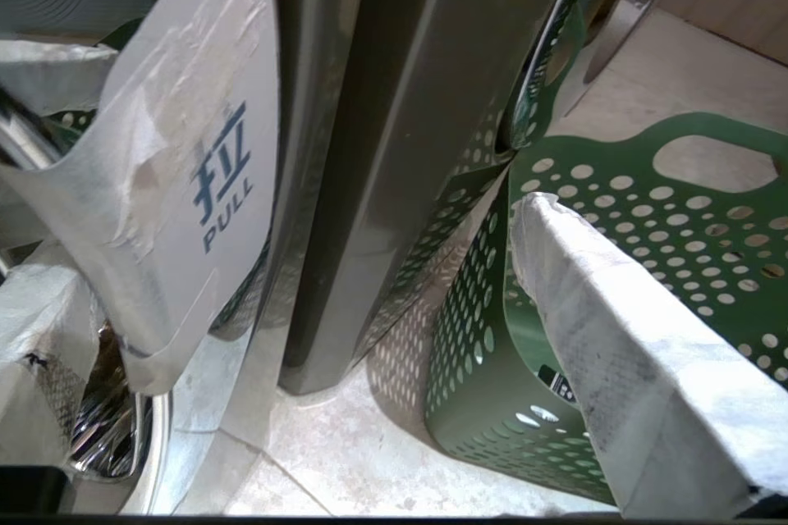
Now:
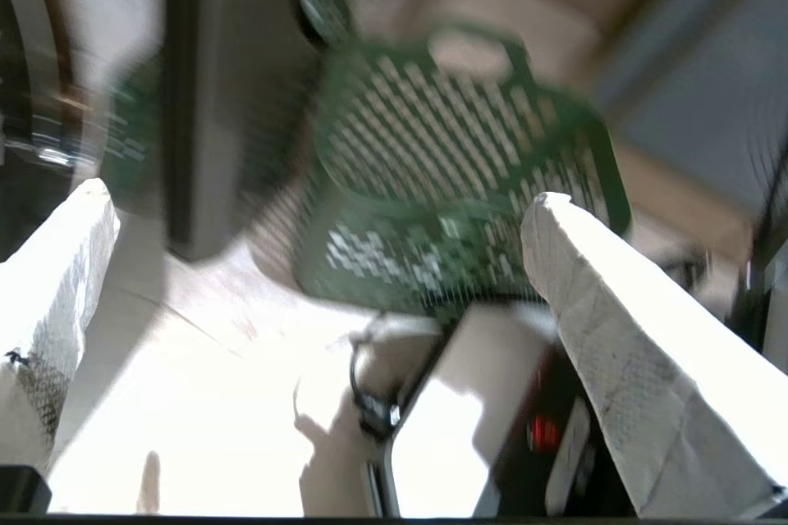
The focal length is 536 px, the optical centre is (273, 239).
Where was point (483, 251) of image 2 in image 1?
hidden
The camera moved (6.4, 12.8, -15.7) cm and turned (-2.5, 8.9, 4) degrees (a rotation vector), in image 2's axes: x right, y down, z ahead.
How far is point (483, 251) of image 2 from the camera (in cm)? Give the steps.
Same point in image 1: hidden, so can't triangulate
Depth: about 61.9 cm
